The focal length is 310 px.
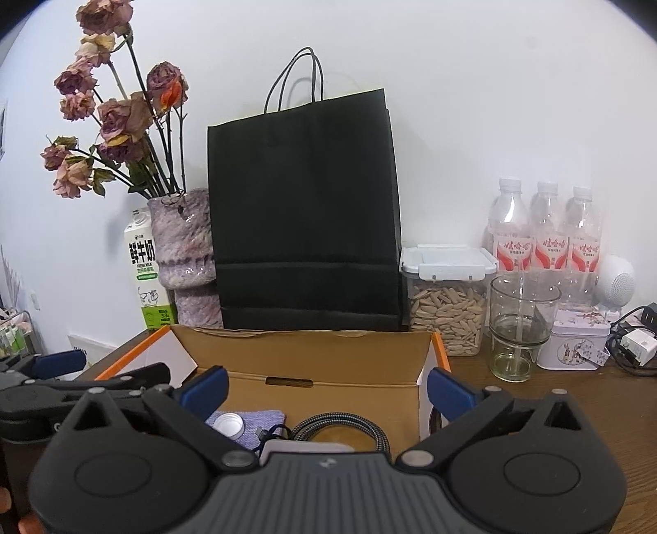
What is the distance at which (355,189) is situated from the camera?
329 mm

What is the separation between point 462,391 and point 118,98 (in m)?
0.84

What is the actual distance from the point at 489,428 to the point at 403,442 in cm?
21.2

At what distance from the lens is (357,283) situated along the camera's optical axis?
0.37m

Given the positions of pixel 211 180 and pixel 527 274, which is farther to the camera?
pixel 211 180

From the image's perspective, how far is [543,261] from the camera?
0.34 meters

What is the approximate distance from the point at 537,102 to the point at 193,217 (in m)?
0.55

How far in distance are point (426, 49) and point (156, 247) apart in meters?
0.52

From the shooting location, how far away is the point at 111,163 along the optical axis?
15.78 inches

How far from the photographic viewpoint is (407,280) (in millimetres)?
360

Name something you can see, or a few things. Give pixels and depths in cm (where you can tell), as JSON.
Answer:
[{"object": "coiled cable", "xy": [341, 431]}, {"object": "lidded container", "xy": [448, 300], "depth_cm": 34.7}, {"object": "tin", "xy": [573, 345], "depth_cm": 28.9}, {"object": "glass", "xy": [520, 329]}]

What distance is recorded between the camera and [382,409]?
30.0 cm

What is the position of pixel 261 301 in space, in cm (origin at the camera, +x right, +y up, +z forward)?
(-9.6, -0.7, 41.9)

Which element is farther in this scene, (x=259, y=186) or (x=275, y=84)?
(x=275, y=84)

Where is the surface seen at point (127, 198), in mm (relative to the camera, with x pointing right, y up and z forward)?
(-476, 231, 578)

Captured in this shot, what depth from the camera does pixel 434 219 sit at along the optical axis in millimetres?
426

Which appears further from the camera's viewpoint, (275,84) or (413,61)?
(275,84)

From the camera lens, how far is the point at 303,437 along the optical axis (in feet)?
0.83
